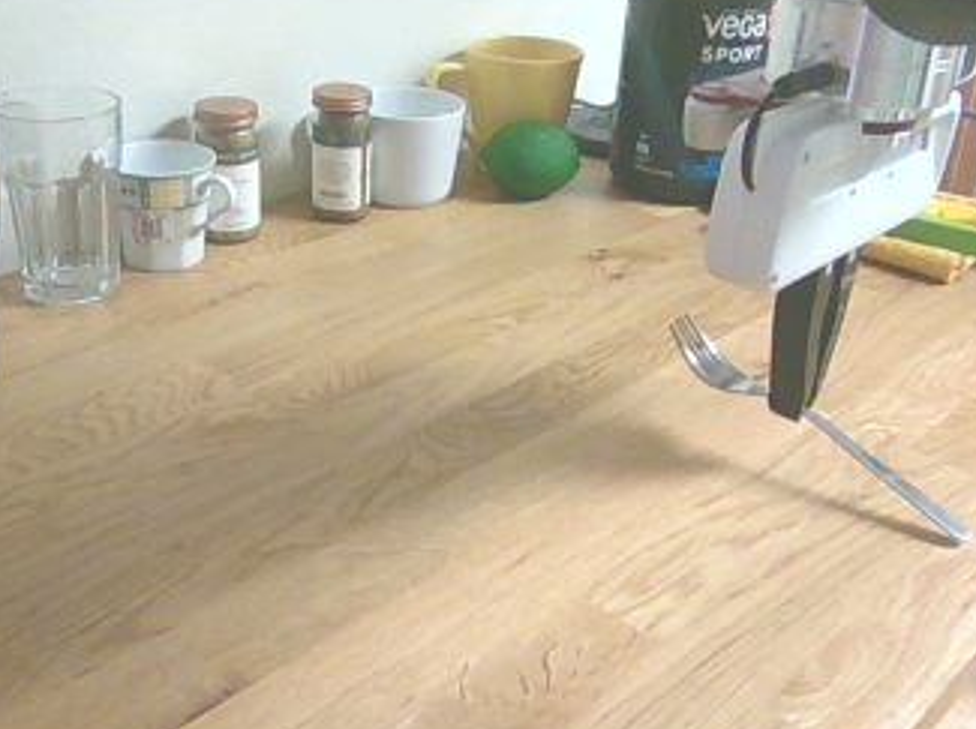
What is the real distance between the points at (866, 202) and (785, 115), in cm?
9.4
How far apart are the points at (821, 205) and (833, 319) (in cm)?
9.8
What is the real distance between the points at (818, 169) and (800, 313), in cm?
10.0
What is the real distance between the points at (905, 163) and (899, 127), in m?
0.059
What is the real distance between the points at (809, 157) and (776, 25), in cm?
8.4
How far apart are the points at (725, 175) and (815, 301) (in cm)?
11.1
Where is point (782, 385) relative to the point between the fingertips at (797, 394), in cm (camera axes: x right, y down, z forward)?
-1.0, -0.5, -0.5
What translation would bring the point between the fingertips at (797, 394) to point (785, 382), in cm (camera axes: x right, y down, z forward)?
-0.9, -0.7, -0.7
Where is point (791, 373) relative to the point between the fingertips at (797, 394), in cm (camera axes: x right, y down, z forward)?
-0.7, -1.2, -1.3
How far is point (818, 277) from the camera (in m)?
0.591
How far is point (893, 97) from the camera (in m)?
0.534
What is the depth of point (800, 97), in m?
0.528
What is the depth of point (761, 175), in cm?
51.7
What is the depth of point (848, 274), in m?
0.615
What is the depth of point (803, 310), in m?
0.606
